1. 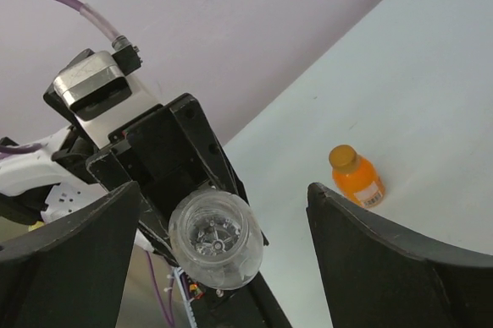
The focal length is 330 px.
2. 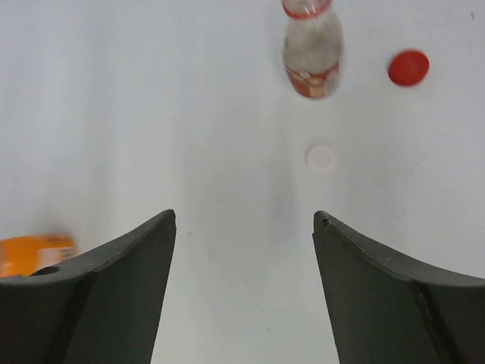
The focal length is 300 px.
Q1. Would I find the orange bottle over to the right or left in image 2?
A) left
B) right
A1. A

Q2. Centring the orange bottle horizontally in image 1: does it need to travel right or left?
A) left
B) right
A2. A

